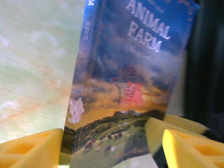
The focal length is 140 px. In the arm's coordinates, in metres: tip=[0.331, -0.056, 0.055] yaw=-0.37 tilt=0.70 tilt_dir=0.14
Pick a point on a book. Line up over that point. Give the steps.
Book: at (133, 105)
Going straight down, the gripper lands at: (86, 108)
Error right in the picture ≈ 0.044 m
Error up in the picture ≈ -0.001 m
Picture right, in the arm's axes = (cos(yaw), sin(yaw)) = (cos(-0.37), sin(-0.37)) = (0.932, -0.362)
Picture up, in the arm's axes = (-sin(yaw), cos(yaw)) = (0.362, 0.932)
Move = error right · picture right + error up · picture up = 0.044 · (0.932, -0.362) + (-0.001) · (0.362, 0.932) = (0.041, -0.017) m
New position = tip + move = (0.331, -0.056) + (0.041, -0.017) = (0.372, -0.073) m
Distance to move = √(0.041² + (-0.017)²) = 0.044 m
Already lined up (within 0.02 m)? 0.044 ≥ 0.02, so no
